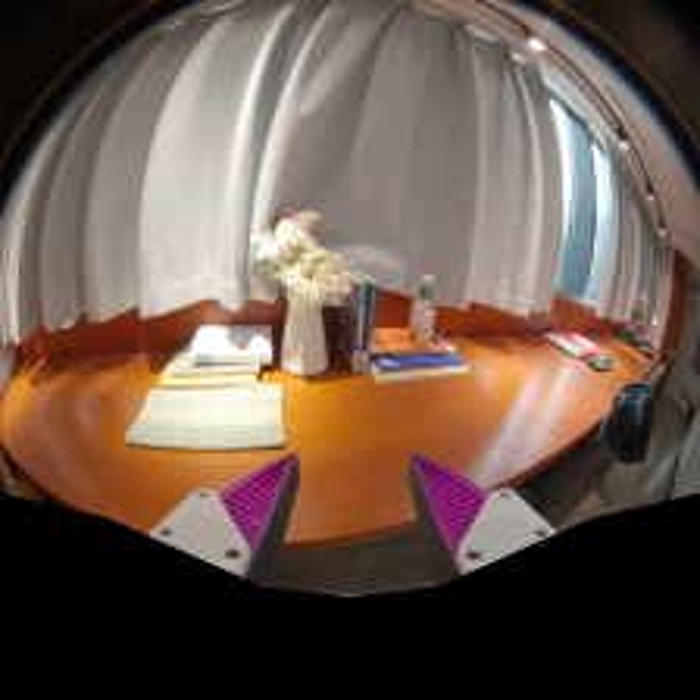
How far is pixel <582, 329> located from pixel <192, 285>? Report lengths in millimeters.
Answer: It's about 1997 mm.
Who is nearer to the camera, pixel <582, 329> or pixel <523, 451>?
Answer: The nearer one is pixel <523, 451>.
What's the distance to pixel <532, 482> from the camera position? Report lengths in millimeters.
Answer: 744 mm.
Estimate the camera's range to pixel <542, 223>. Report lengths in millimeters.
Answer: Depth: 668 mm.
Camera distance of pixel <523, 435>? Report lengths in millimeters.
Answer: Somewhere near 513 mm.
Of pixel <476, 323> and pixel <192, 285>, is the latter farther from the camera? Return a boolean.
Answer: false
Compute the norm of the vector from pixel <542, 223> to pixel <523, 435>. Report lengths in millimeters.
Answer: Somewhere around 684 mm.
